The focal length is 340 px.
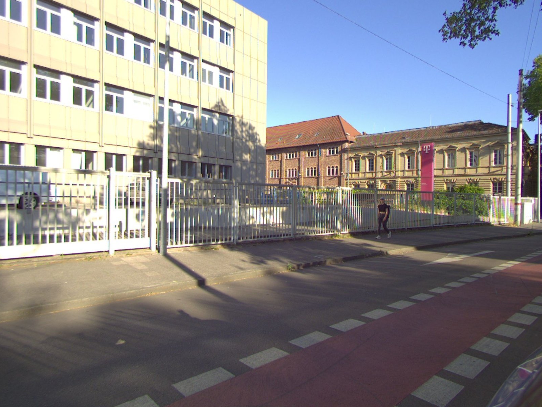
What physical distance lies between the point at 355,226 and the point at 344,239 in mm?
2791

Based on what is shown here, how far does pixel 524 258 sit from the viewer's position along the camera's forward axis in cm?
983

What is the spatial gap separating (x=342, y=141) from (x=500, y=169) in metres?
23.5

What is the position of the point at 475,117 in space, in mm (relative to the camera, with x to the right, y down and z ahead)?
(29833, -12029, 50170)

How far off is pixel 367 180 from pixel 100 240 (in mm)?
52570

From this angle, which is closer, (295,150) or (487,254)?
(487,254)

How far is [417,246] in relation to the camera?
11945 mm

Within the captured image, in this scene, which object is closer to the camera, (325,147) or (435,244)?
(435,244)

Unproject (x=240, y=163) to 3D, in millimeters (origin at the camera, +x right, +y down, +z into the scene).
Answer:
(-3451, -4200, 36901)

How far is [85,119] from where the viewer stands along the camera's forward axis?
24891 millimetres

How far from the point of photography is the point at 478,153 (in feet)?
171

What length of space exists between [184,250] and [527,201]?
86.2ft

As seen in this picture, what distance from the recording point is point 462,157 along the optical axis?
47186 mm

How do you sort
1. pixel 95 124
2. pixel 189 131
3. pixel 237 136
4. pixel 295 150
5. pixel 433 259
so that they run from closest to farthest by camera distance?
pixel 433 259, pixel 95 124, pixel 189 131, pixel 237 136, pixel 295 150

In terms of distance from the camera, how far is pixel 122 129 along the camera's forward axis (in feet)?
88.7

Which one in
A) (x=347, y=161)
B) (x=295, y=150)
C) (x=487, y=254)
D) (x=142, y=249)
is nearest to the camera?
(x=142, y=249)

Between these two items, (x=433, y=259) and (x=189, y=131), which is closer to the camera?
(x=433, y=259)

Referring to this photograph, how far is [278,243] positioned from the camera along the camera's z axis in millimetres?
10904

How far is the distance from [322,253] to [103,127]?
22.9 meters

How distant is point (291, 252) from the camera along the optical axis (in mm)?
9451

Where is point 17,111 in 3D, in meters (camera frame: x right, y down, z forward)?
(-16.84, -5.88, 21.68)

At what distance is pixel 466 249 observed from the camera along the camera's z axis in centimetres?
1167

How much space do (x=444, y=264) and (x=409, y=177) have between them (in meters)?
46.5
